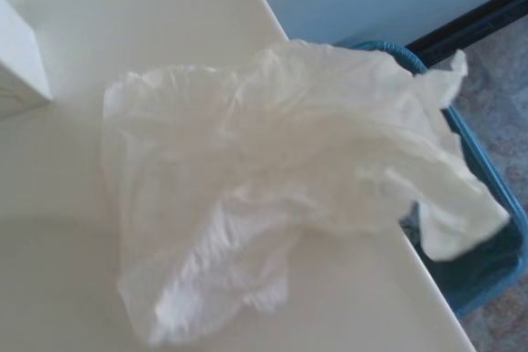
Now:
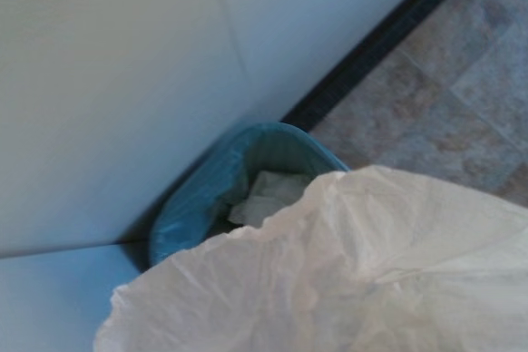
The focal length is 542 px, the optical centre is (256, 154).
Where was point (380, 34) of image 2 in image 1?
[461, 29]
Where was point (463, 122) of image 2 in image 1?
[515, 130]
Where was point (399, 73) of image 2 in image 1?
[468, 69]
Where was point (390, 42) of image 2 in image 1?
[467, 39]
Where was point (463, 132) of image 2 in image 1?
[512, 139]
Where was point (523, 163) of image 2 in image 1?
out of view
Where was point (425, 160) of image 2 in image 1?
hidden
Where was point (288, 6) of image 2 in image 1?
out of view
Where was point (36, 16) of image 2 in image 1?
out of view
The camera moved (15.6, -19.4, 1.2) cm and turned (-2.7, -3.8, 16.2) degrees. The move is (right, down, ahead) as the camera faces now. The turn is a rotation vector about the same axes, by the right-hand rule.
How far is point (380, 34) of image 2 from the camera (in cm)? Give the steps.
Match in image 1: (461, 29)
Lens distortion: small
Corrected for the turn = (461, 29) rotated by (2.7, 3.8, -16.2) degrees = (457, -61)
Parallax in y = -61 - 34 = -95 px
Pixels from centre = -61 - 154 = -215 px
Depth = (focal length * move down - pixels from centre * move ahead) / parallax = (542 * (-19.4) - (-215) * 1.2) / (-95) = (-10514.8 - (-258)) / (-95) = -10256.8 / (-95) = 108.0 cm
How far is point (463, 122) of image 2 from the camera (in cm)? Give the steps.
Match in image 1: (515, 130)
Lens distortion: small
Corrected for the turn = (515, 130) rotated by (2.7, 3.8, -16.2) degrees = (540, 24)
Parallax in y = 24 - 122 = -98 px
Pixels from centre = 24 - 154 = -130 px
Depth = (focal length * move down - pixels from centre * move ahead) / parallax = (542 * (-19.4) - (-130) * 1.2) / (-98) = (-10514.8 - (-156)) / (-98) = -10358.8 / (-98) = 105.7 cm
